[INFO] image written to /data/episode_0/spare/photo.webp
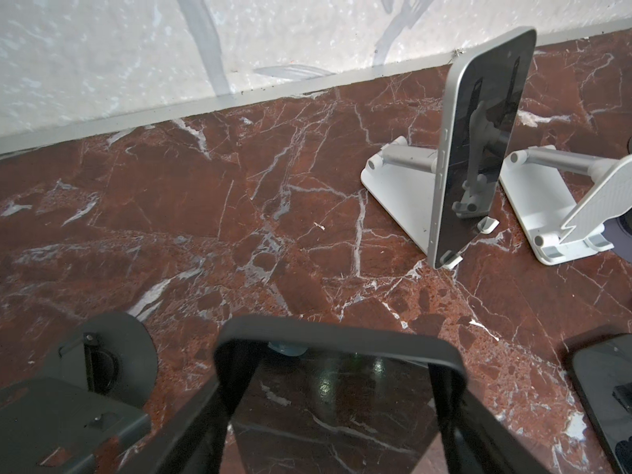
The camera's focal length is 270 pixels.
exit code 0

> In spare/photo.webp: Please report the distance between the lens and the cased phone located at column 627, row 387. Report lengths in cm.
19.5
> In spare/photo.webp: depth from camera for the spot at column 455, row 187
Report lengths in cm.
16.8
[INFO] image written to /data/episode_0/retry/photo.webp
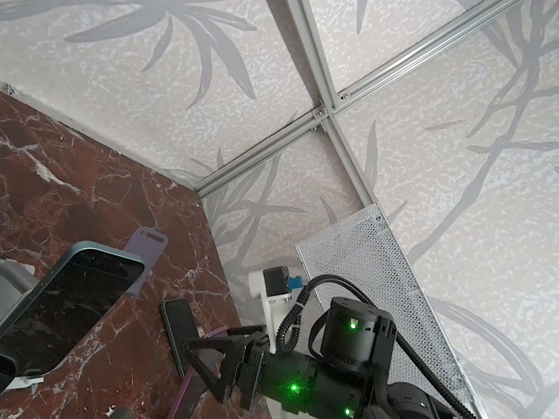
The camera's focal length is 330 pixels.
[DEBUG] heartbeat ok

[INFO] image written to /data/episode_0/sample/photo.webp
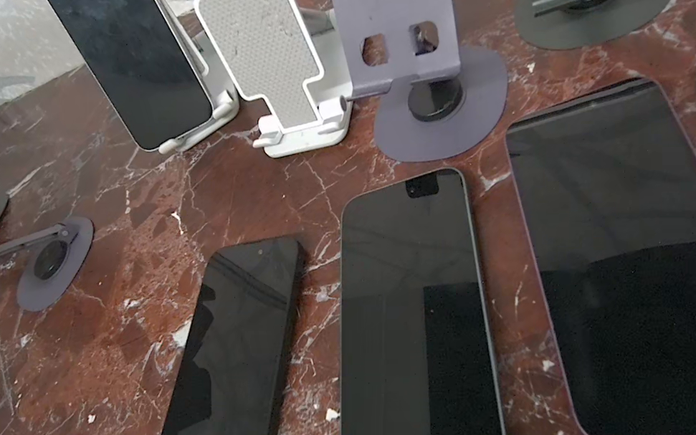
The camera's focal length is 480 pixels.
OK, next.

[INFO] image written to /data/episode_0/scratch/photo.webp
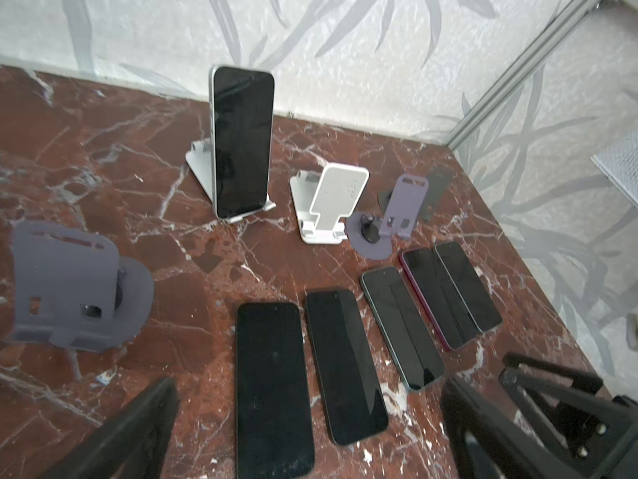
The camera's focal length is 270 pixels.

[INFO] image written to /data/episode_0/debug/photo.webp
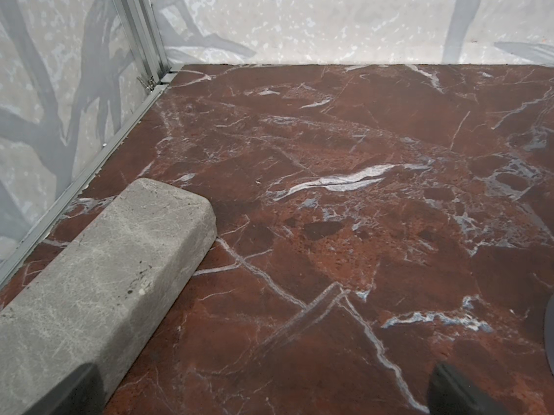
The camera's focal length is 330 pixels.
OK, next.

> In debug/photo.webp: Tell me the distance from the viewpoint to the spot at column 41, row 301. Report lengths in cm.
17.2
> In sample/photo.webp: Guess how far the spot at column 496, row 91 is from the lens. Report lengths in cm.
27.8
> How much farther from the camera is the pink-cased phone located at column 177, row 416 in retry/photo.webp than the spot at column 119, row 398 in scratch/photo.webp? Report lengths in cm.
20.4
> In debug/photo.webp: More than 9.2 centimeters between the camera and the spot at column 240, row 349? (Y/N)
Y
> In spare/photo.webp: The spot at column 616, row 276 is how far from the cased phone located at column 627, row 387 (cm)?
9.5
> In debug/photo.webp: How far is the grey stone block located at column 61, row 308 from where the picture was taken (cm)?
16.8
